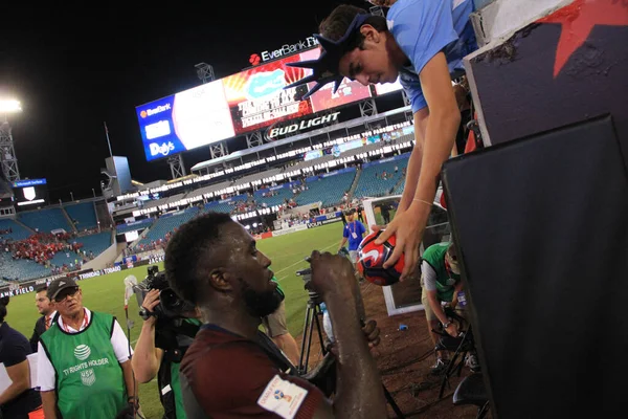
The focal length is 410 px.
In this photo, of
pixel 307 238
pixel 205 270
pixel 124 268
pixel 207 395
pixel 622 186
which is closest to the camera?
pixel 622 186

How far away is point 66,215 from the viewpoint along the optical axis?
58312 millimetres

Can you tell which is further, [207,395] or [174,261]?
[174,261]

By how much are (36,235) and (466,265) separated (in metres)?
60.8

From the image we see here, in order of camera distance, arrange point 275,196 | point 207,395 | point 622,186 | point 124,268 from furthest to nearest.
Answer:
1. point 275,196
2. point 124,268
3. point 207,395
4. point 622,186

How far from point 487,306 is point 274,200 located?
1974 inches

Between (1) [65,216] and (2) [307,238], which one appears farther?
(1) [65,216]

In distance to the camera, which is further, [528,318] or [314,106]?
[314,106]

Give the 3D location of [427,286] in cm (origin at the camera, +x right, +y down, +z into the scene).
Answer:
(136, 92, 493)

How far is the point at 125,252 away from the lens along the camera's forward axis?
49438 millimetres

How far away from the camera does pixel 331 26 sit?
1862 millimetres

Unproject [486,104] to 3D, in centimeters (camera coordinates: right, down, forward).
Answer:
(52, -32, 124)

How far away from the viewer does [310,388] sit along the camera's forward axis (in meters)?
1.44

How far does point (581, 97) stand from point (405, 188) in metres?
1.04

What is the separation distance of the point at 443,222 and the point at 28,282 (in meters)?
43.1

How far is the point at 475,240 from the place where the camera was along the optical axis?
108 centimetres

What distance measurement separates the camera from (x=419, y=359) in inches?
220

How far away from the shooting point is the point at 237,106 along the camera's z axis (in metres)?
45.1

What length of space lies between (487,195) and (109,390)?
417cm

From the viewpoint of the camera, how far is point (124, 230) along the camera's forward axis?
55812mm

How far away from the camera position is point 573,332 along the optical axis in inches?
40.2

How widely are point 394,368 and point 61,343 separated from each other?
393 centimetres

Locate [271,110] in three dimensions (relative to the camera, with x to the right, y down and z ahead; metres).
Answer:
(-4.56, -10.64, 44.22)
